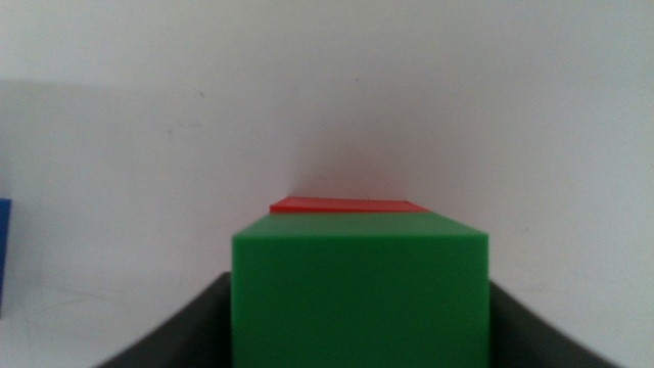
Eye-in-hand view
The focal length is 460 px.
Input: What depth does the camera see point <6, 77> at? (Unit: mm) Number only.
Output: 190
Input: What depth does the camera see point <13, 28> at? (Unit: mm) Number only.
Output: 189
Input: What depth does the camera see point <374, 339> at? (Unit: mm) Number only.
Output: 92
